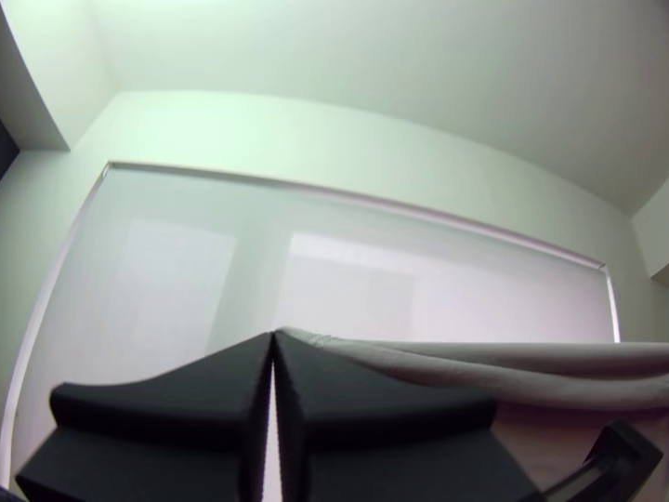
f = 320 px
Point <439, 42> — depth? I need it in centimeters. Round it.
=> I'd estimate 81 centimeters.
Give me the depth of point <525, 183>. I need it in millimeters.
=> About 1028 millimeters from the camera.
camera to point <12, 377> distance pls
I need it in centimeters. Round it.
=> Close to 45 centimeters.
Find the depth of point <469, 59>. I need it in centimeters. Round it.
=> Roughly 83 centimeters from the viewpoint.
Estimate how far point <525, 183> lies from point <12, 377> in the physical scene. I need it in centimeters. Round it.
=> The distance is about 173 centimeters.
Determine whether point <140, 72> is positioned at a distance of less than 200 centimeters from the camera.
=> yes
